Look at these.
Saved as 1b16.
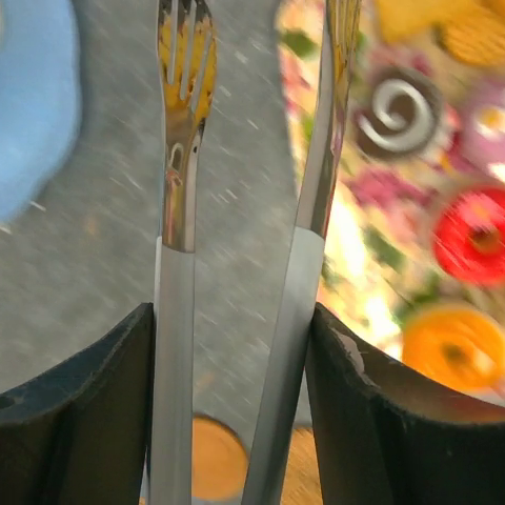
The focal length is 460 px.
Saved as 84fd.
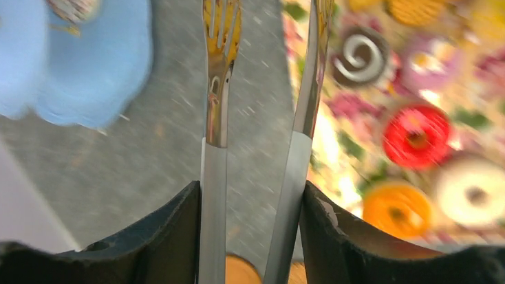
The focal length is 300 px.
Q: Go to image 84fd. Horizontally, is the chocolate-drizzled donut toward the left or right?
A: Right
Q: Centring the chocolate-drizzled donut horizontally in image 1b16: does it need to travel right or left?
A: Left
